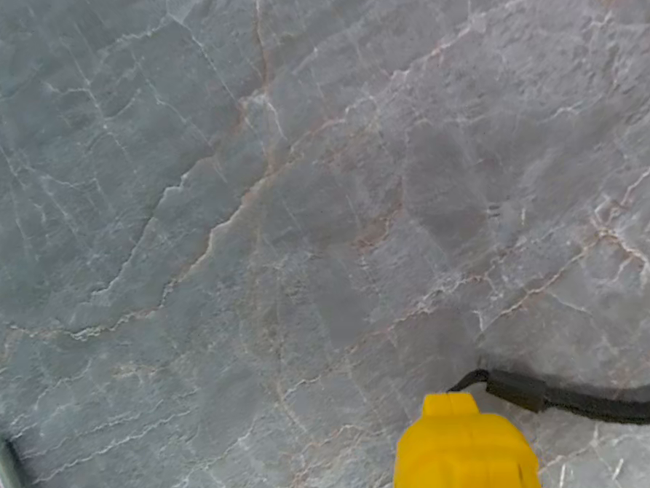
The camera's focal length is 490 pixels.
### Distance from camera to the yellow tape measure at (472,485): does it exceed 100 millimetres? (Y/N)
N.

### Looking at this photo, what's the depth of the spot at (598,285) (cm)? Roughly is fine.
12

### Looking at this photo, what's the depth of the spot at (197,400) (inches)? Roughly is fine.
7

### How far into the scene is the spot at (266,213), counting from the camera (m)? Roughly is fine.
0.17

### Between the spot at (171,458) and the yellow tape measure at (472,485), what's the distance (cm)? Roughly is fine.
15

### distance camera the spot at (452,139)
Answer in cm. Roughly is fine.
14

